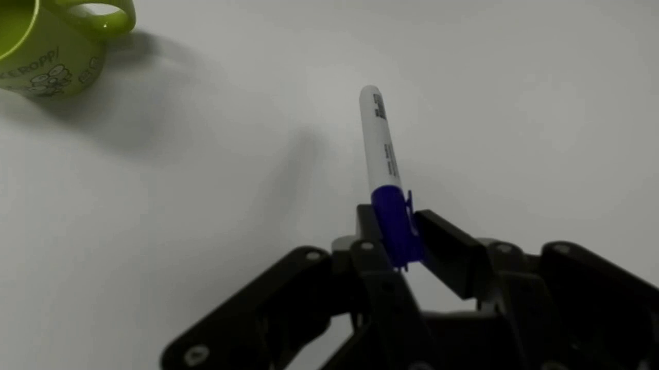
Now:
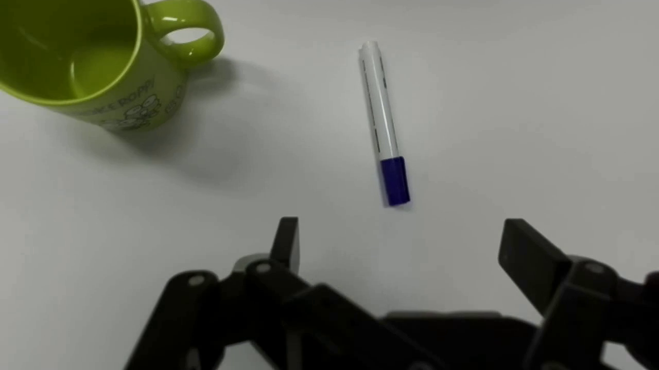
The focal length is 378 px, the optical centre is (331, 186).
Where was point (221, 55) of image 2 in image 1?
[138, 29]
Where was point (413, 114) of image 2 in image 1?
[326, 99]
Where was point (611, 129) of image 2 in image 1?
[507, 124]
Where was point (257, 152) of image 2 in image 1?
[174, 126]
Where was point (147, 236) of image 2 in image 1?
[62, 200]
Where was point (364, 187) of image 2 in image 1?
[276, 164]
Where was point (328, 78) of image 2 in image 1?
[246, 60]
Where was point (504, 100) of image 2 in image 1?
[412, 92]
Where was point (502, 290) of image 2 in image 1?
hidden
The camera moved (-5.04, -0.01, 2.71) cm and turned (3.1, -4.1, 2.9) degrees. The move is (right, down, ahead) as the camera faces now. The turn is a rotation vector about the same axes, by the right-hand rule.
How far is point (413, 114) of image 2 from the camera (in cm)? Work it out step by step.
Match in image 1: (326, 99)
Lens distortion: small
With the camera's turn undone = (326, 99) rotated by (-3.1, 4.1, -2.9) degrees = (349, 120)
Parallax in x = 349 - 413 = -64 px
Pixels from centre = 349 - 331 = 18 px
Depth = (focal length * move right - pixels from centre * move ahead) / parallax = (378 * (-5.04) - 18 * 2.71) / (-64) = (-1905.12 - 48.78) / (-64) = -1953.9 / (-64) = 30.5 cm
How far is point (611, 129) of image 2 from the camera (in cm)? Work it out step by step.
Match in image 1: (507, 124)
Lens distortion: small
With the camera's turn undone = (507, 124) rotated by (-3.1, 4.1, -2.9) degrees = (536, 133)
Parallax in x = 536 - 611 = -75 px
Pixels from centre = 536 - 331 = 205 px
Depth = (focal length * move right - pixels from centre * move ahead) / parallax = (378 * (-5.04) - 205 * 2.71) / (-75) = (-1905.12 - 555.55) / (-75) = -2460.67 / (-75) = 32.8 cm
